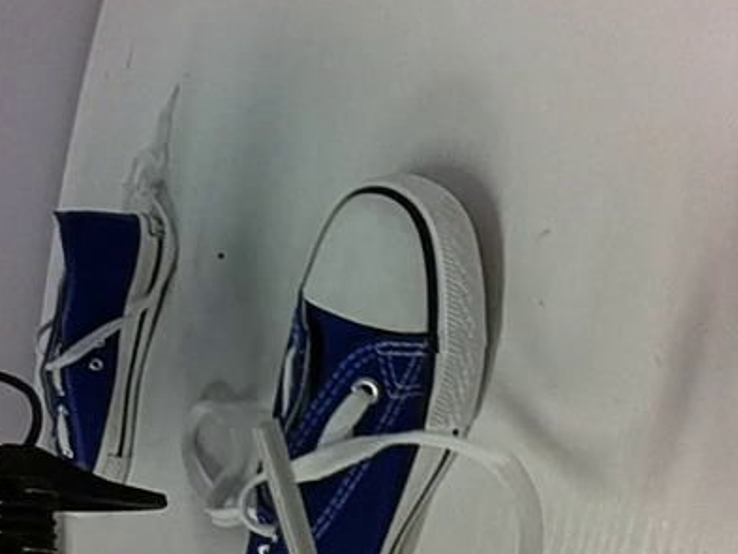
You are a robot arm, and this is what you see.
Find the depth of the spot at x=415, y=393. 21.4 centimetres
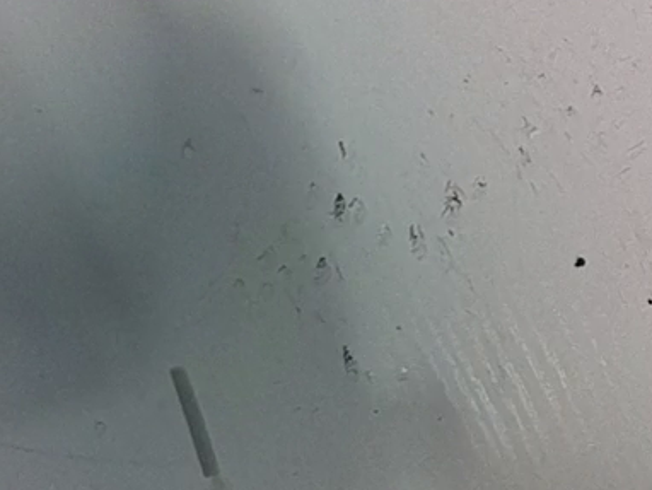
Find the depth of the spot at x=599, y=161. 13.6 centimetres
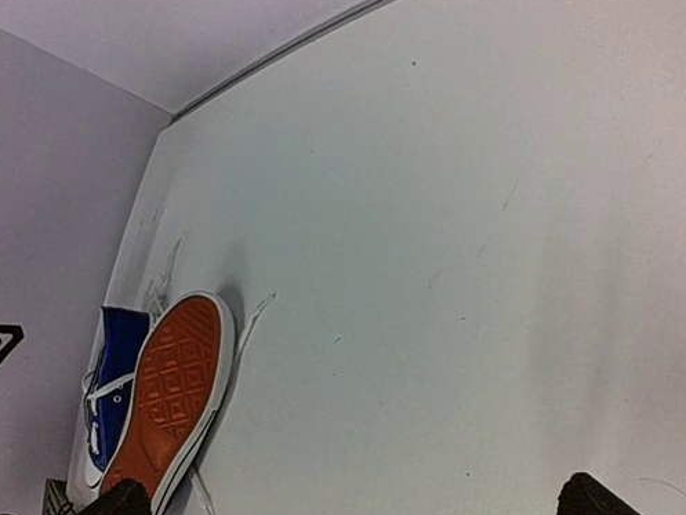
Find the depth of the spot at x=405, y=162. 33.6 centimetres
